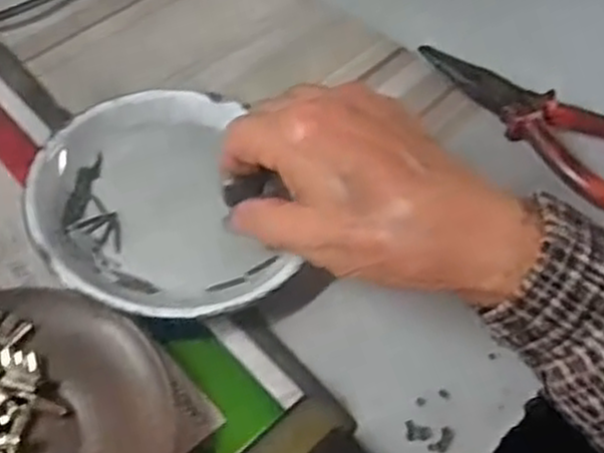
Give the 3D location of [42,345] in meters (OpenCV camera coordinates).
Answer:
(-0.103, 0.047, 0.304)

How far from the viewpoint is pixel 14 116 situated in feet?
1.265

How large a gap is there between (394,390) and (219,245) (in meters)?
0.099

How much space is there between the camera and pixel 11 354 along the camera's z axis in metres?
0.299

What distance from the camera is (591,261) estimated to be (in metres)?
0.271

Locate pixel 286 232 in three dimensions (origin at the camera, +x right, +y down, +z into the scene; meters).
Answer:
(-0.007, 0.002, 0.308)

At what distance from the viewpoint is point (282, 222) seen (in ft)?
1.015

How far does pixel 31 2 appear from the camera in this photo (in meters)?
0.451

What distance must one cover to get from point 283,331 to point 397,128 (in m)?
0.102

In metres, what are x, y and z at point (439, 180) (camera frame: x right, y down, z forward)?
(0.048, -0.017, 0.280)

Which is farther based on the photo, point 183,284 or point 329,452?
point 183,284

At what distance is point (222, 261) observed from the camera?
35.3 centimetres

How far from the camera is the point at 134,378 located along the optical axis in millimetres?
297

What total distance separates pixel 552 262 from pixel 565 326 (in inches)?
0.86

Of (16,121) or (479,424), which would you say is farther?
(16,121)

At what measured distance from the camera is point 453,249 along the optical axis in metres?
0.274

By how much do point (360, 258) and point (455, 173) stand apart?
0.147 feet

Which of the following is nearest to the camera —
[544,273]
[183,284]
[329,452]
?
[544,273]

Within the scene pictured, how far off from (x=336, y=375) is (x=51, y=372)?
0.377 feet

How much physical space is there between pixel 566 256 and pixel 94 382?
0.176 meters

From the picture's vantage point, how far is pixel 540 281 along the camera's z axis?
0.879ft

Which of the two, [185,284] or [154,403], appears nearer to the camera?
[154,403]

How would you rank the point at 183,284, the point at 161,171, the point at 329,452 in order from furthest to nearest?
the point at 161,171 > the point at 183,284 > the point at 329,452
